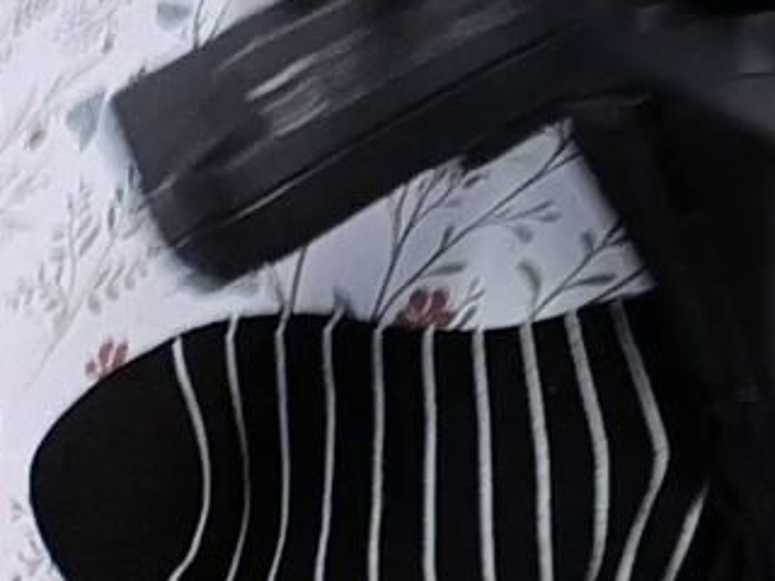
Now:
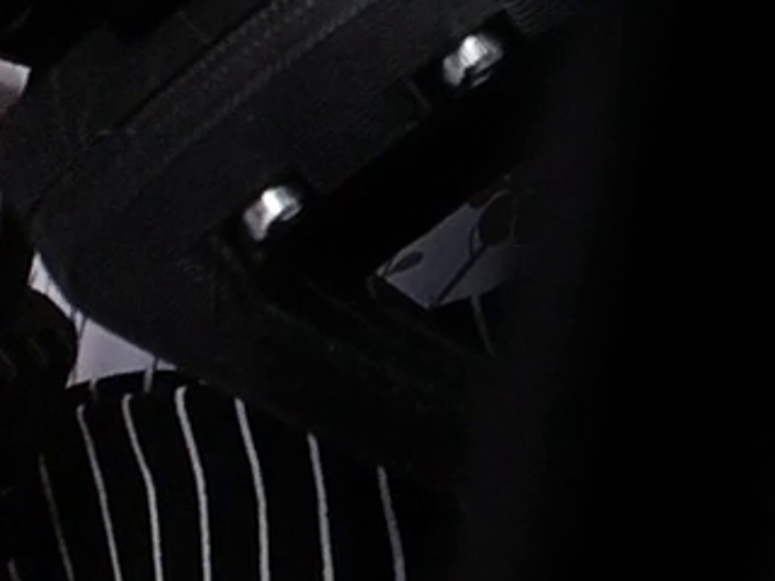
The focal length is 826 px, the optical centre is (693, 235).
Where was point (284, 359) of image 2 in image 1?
moved
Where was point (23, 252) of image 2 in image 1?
moved
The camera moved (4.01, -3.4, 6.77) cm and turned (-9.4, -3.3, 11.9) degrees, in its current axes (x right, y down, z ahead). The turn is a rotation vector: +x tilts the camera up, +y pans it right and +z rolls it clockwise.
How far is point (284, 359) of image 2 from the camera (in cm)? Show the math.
Same point in image 1: it moved, so can't triangulate
Depth by eye ~ 6.5 cm
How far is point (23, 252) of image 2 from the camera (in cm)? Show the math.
Same point in image 1: it moved, so can't triangulate
Depth by eye ~ 7.7 cm
